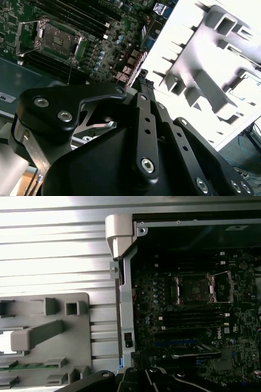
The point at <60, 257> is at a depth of 38.4 cm.
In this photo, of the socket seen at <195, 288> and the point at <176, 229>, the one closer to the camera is the point at <176, 229>.
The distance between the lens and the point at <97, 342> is 37.8 cm.
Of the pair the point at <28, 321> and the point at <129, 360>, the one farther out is the point at <28, 321>.
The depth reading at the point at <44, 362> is 36.8 cm.
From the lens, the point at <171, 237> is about 27.3 cm away.
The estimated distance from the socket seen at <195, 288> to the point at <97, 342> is 25.8 cm.
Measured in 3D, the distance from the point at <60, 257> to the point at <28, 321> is 16.6 cm.
